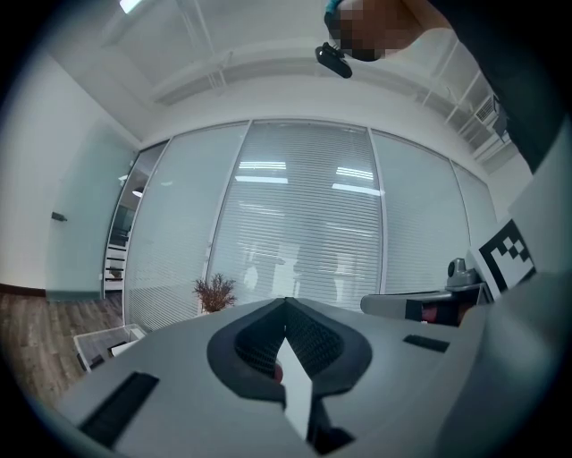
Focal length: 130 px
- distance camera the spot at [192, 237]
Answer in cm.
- The spot at [192, 237] lies at roughly 85.3cm from the camera.
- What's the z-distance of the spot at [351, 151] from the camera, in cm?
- The camera sees the spot at [351, 151] at a depth of 91.7cm.
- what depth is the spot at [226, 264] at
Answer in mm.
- The z-distance from the camera to the spot at [226, 264] is 800mm.
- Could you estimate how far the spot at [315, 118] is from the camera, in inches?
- The range from the camera to the spot at [315, 118] is 39.5in.
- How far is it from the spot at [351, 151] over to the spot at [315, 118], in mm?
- distance from the spot at [351, 151] to the spot at [315, 118] is roughly 476mm
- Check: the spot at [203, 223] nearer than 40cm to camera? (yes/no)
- No
